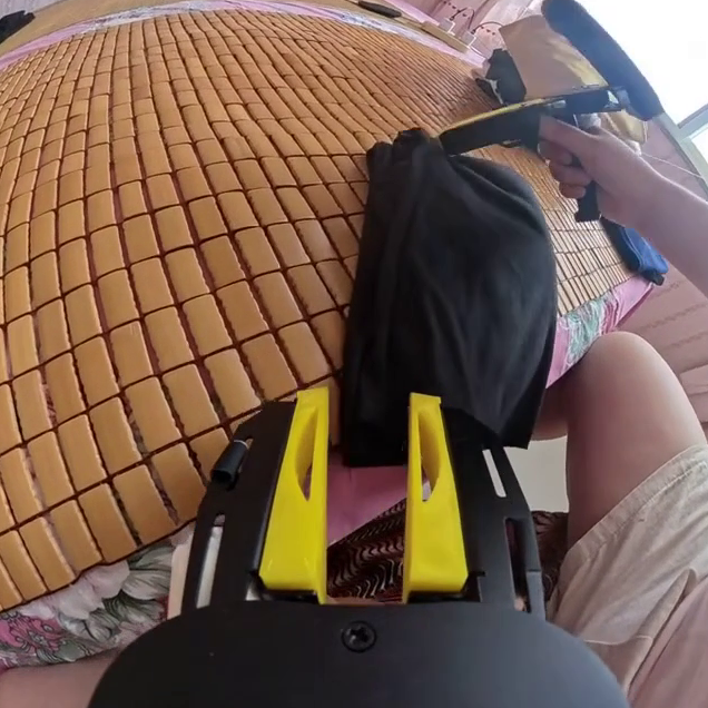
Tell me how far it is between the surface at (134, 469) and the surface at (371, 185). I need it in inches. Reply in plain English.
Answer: Taking depth into account, the surface at (134, 469) and the surface at (371, 185) are 13.0 inches apart.
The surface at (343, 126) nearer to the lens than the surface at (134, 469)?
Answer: no
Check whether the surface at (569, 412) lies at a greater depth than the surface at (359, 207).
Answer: yes
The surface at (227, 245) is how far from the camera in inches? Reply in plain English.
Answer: Seen from the camera, the surface at (227, 245) lies at a depth of 9.4 inches.
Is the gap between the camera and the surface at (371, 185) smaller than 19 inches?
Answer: yes
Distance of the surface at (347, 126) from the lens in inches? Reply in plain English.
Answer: From where the picture was taken, the surface at (347, 126) is about 14.3 inches away.
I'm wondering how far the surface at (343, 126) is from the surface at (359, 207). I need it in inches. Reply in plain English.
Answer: The distance of the surface at (359, 207) from the surface at (343, 126) is about 6.4 inches.
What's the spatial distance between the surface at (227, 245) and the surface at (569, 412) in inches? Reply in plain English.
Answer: From the surface at (227, 245) to the surface at (569, 412) it is 21.0 inches.
